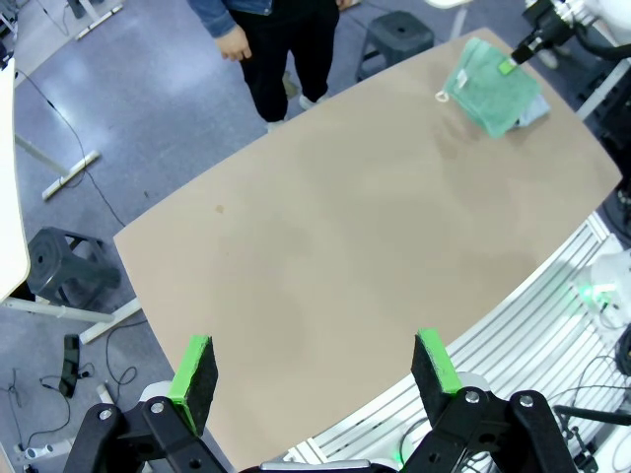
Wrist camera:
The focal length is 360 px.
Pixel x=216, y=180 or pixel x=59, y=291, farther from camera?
pixel x=59, y=291

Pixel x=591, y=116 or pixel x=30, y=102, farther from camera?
pixel x=30, y=102

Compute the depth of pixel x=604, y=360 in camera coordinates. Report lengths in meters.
~0.712 m

